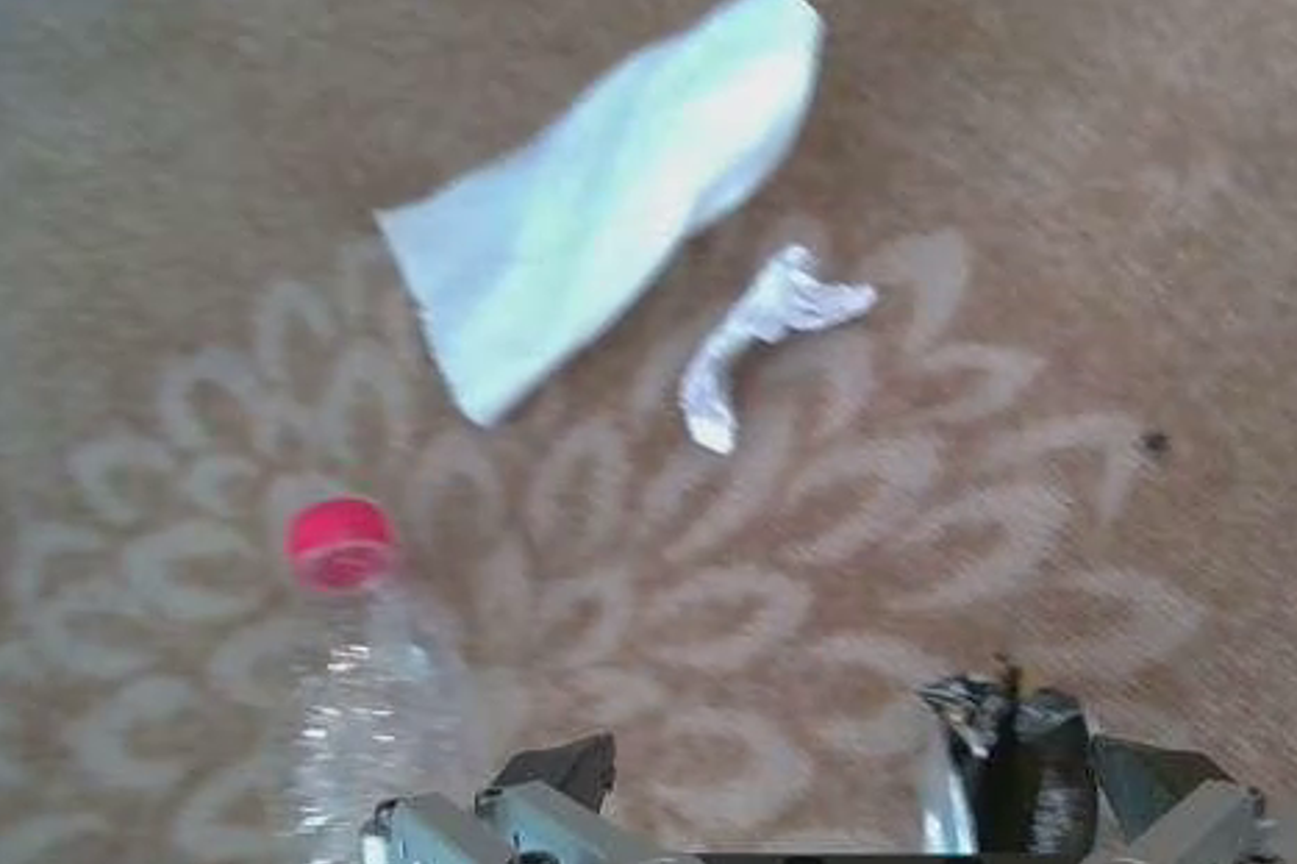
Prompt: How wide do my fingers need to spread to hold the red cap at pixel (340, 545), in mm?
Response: Just about 33 mm.

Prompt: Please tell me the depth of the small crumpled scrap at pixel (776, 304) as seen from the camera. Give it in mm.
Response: Somewhere near 375 mm.

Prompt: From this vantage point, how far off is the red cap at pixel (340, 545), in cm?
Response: Maybe 33.8 cm.

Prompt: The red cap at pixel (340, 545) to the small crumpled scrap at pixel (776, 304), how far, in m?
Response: 0.162 m

